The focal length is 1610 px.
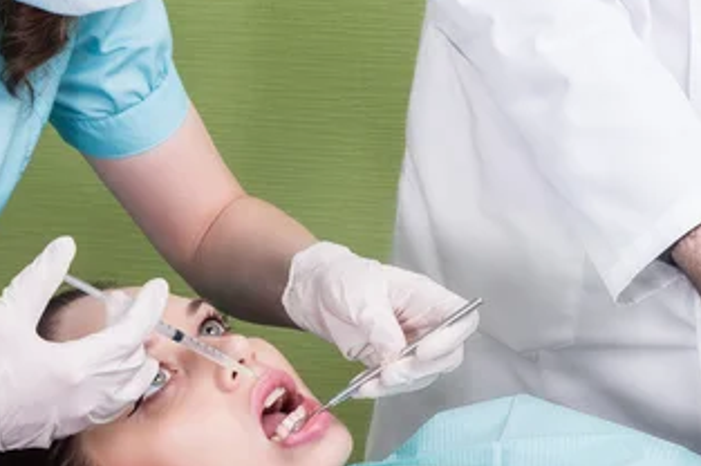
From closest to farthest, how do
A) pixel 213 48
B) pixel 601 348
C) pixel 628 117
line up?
pixel 628 117, pixel 601 348, pixel 213 48

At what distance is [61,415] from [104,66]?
1.45 feet

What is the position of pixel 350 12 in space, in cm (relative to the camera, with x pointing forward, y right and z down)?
(234, 0, -32)

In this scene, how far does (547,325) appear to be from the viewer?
5.53 feet

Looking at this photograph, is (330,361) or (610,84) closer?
(610,84)

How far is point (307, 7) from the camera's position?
7.71ft

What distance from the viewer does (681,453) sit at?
60.8 inches

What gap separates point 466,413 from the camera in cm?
165

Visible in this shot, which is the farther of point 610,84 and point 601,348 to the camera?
point 601,348

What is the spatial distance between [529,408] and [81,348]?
1.57ft

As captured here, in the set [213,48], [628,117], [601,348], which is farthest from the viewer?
[213,48]

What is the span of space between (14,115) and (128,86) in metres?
0.17

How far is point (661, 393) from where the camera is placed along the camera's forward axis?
1664 millimetres

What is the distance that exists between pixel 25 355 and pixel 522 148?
0.57 m

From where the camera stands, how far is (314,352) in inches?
98.2

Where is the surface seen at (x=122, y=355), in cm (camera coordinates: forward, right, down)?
(142, -20, 11)

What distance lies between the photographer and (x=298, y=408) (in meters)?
1.61

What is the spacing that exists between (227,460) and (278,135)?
3.03 feet

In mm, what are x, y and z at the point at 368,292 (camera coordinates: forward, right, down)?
(1659, 18, 61)

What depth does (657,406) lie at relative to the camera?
167cm

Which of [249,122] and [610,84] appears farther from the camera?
[249,122]

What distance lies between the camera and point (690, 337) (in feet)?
5.33

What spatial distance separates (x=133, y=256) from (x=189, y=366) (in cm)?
91
